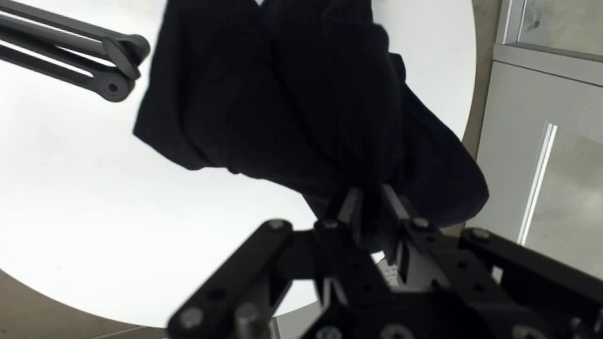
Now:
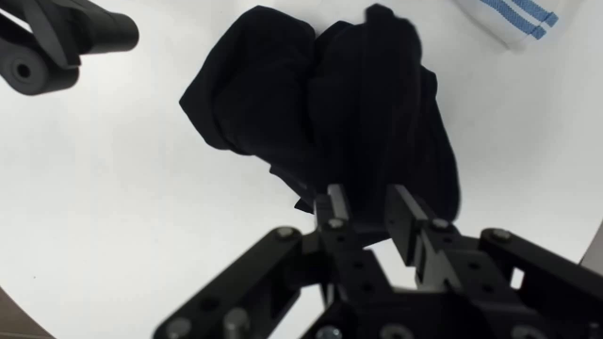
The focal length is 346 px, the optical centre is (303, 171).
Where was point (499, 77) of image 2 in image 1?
[391, 22]
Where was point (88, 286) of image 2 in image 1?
[113, 264]
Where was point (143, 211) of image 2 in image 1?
[146, 189]
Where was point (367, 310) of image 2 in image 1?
on the gripper
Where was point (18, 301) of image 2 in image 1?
[52, 296]
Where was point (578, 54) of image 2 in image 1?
out of view
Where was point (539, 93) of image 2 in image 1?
[419, 28]
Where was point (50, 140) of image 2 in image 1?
[49, 150]
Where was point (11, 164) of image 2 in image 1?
[16, 180]
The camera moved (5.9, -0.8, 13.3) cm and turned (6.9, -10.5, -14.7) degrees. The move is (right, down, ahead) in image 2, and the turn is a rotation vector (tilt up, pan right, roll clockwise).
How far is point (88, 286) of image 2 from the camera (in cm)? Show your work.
Same point in image 1: (113, 264)
Lens distortion: small
Corrected for the turn = (113, 264) rotated by (-6.9, 10.5, 14.7) degrees = (163, 258)
Disparity in x = 163 - 88 = 75 px
Pixels from centre = 163 - 303 = -140 px
Depth = (focal length × move right - pixels from centre × move ahead) / disparity = (346 × 5.9 - (-140) × 13.3) / 75 = (2041.4 - (-1862)) / 75 = 3903.4 / 75 = 52.0 cm
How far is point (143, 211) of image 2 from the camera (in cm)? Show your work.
Same point in image 1: (146, 189)
Lens distortion: small
Corrected for the turn = (146, 189) rotated by (-6.9, 10.5, 14.7) degrees = (211, 198)
Disparity in x = 211 - 143 = 68 px
Pixels from centre = 211 - 303 = -92 px
Depth = (focal length × move right - pixels from centre × move ahead) / disparity = (346 × 5.9 - (-92) × 13.3) / 68 = (2041.4 - (-1223.6)) / 68 = 3265 / 68 = 48.0 cm
